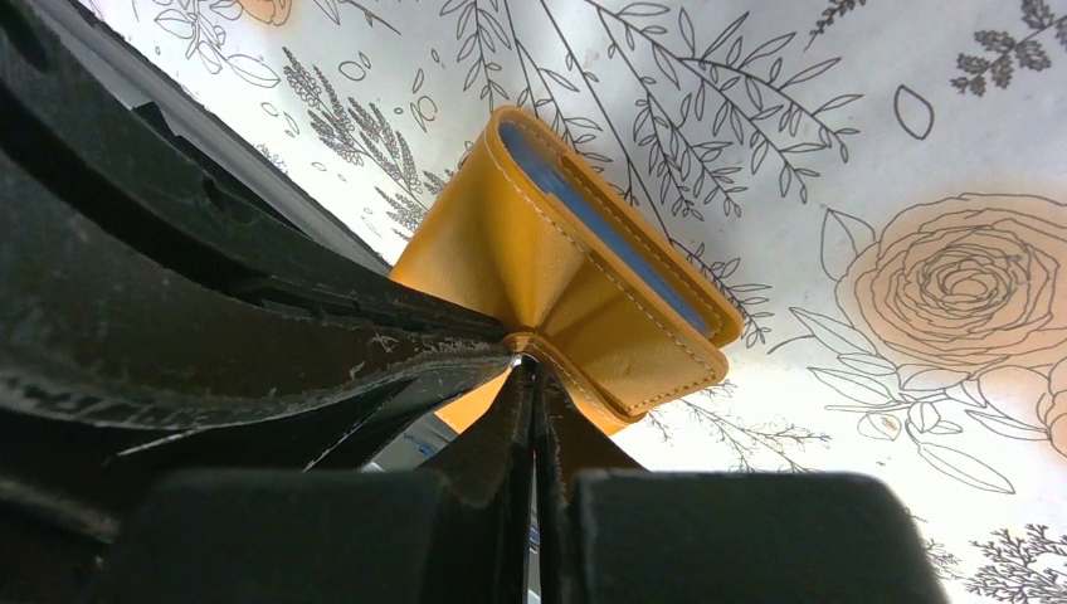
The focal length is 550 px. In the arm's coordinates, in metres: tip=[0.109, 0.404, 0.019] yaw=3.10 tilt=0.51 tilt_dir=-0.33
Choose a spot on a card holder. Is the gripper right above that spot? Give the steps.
Card holder: at (535, 251)
Spot straight below the gripper: (564, 334)
Gap right in the image ≈ -0.001 m
Gap up in the image ≈ 0.040 m
Image right, in the arm's axes = (cos(yaw), sin(yaw)) = (cos(3.10), sin(3.10)) = (-0.999, 0.042)
Image up, in the arm's axes = (-sin(yaw), cos(yaw)) = (-0.042, -0.999)
Move = gap right × image right + gap up × image up = -0.001 × (-0.999, 0.042) + 0.040 × (-0.042, -0.999) = (-0.001, -0.040) m
Goal = tip + move = (0.109, 0.404) + (-0.001, -0.040) = (0.108, 0.364) m
Length of the move = √((-0.001)² + (-0.040)²) = 0.040 m
Lined up (within 0.02 m)? 0.040 ≥ 0.02, so no
